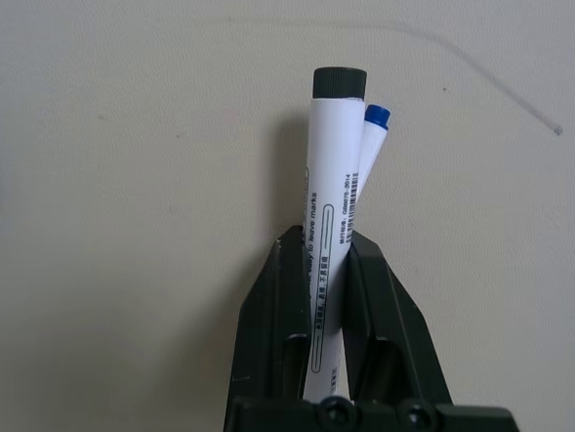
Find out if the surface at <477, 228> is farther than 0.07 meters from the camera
Yes.
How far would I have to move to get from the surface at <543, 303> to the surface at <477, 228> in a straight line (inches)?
It comes to 1.5 inches.
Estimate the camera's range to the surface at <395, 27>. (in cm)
I'd estimate 11.9 centimeters.
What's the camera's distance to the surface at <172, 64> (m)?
About 0.116 meters from the camera.
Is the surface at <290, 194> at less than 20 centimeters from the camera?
Yes.
